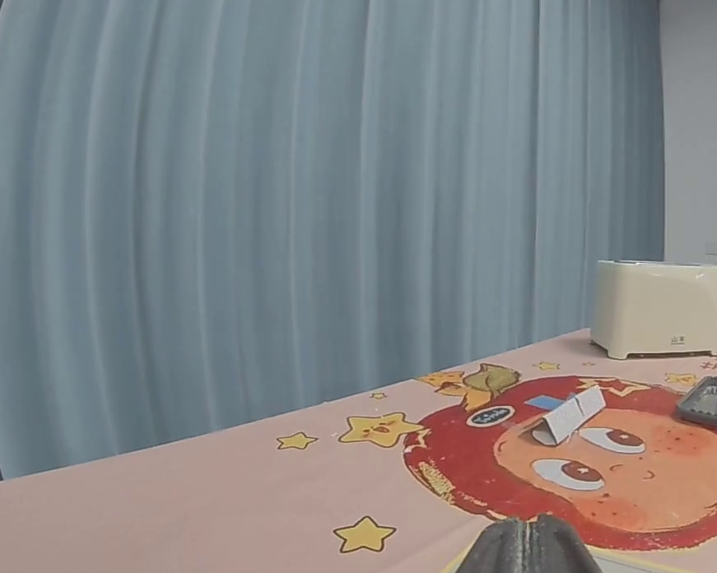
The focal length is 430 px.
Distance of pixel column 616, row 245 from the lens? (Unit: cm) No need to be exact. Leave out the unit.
187
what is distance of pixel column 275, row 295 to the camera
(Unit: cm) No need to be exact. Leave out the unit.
98
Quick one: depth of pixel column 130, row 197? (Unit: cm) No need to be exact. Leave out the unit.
83
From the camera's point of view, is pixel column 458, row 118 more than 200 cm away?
no
